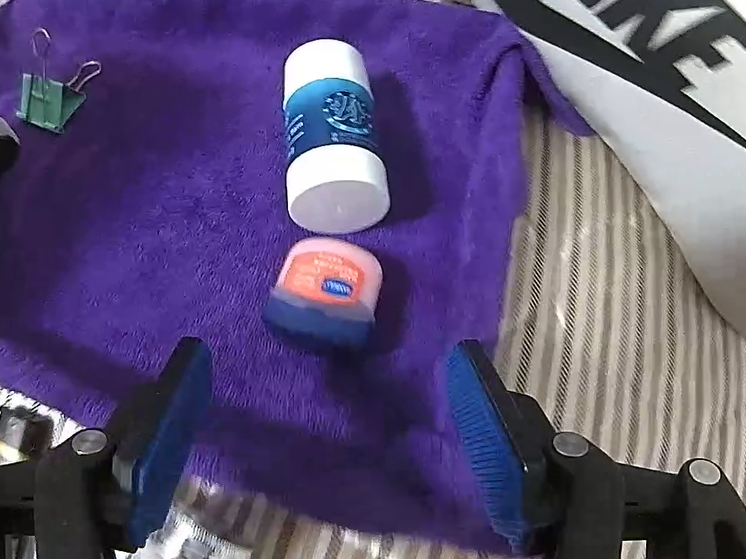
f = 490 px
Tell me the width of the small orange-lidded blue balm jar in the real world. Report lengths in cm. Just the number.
3.3
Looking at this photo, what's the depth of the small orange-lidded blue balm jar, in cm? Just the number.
14.8
